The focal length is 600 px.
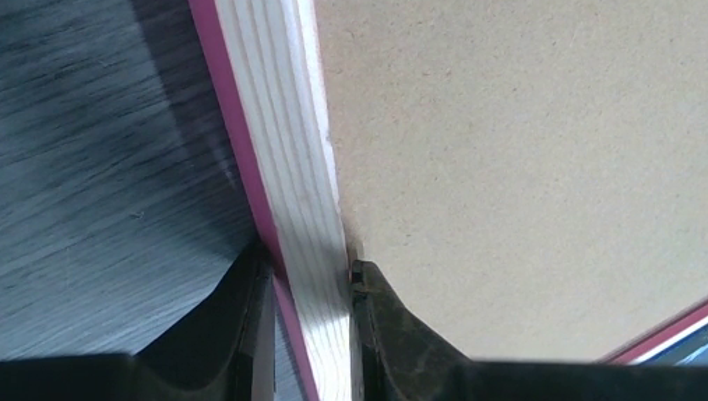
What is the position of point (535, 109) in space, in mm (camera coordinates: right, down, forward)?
(47, -24, 160)

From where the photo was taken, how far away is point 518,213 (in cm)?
19.0

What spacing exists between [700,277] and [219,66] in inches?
11.76

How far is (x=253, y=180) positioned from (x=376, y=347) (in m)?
0.05

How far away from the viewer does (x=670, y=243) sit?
0.27 metres

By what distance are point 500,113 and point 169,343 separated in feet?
0.34

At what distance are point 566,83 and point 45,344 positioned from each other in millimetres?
142

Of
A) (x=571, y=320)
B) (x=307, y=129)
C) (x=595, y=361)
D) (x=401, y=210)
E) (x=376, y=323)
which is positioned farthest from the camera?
(x=595, y=361)

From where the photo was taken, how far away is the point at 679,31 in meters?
0.17

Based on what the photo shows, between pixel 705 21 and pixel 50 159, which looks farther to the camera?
pixel 705 21

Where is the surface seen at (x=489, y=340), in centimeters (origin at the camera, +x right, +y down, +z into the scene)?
(5.4, 5.6, 24.3)

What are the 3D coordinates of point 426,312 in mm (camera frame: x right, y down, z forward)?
(24, 38, 206)

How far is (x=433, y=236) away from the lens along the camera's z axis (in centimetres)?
17.6

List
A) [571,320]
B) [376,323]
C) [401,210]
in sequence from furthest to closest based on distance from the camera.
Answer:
[571,320] > [401,210] > [376,323]

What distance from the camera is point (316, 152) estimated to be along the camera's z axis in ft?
0.41

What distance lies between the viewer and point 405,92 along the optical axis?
133 millimetres

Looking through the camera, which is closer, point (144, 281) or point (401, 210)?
point (144, 281)

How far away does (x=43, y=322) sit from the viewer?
12.9cm

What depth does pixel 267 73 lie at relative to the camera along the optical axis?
10.9 cm

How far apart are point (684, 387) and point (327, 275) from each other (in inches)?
4.76

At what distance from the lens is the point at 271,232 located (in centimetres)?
13.5

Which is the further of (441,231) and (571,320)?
(571,320)

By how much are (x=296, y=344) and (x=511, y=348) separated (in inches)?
4.71
